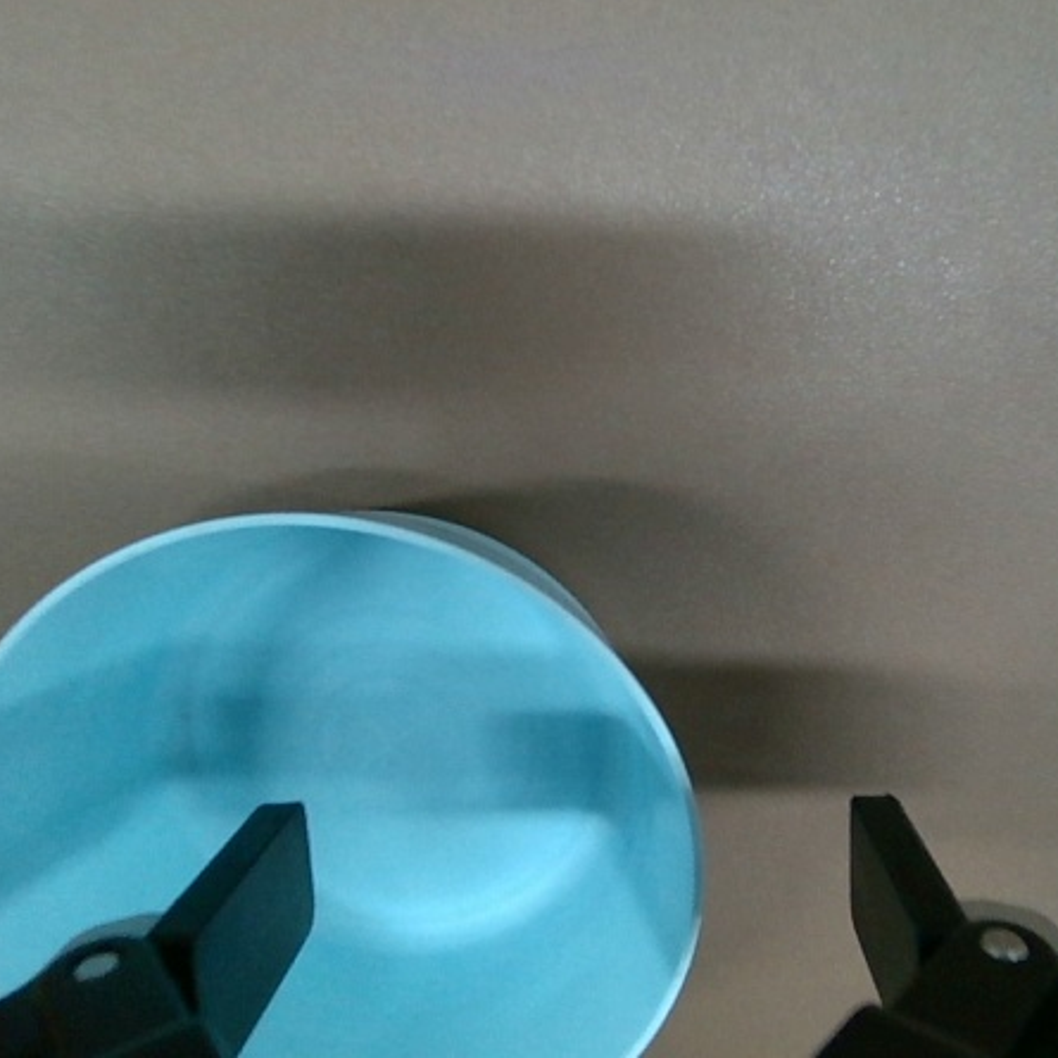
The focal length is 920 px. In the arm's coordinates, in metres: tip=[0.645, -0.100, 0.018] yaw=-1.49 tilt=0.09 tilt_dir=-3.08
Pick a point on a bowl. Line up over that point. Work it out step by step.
Bowl: pixel (317, 783)
Going straight down, the gripper lands at: (589, 760)
Gap right in the picture ≈ -0.056 m
Gap up in the picture ≈ -0.005 m
Picture right, in the arm's axes = (cos(yaw), sin(yaw)) = (cos(-1.49), sin(-1.49)) = (0.081, -0.997)
Picture up, in the arm's axes = (-sin(yaw), cos(yaw)) = (0.997, 0.081)
Move = gap right × picture right + gap up × picture up = -0.056 × (0.081, -0.997) + (-0.005) × (0.997, 0.081) = (-0.010, 0.055) m
Goal = tip + move = (0.645, -0.100) + (-0.010, 0.055) = (0.635, -0.045) m
Length of the move = √((-0.010)² + 0.055²) = 0.056 m
Already lined up (within 0.02 m)? 0.056 ≥ 0.02, so no
